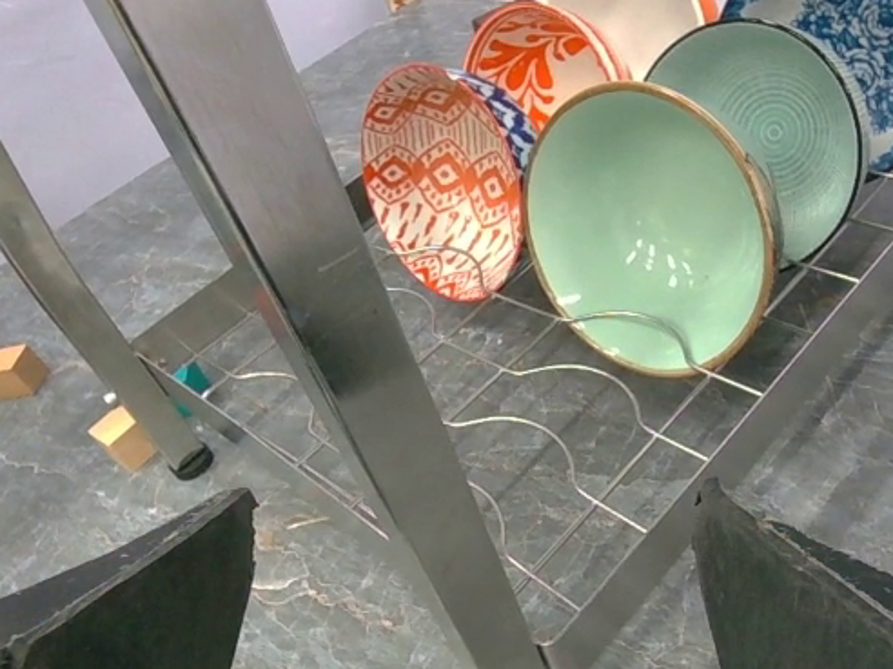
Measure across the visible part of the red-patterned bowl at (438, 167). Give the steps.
Actual span ~ 11.7 cm
Opposite edges: (406, 65), (478, 299)
Span in pixels = sqrt((478 - 406)**2 + (299 - 65)**2) = 245 px
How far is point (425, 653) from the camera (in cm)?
31.7
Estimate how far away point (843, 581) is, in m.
0.095
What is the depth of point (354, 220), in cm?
12.6
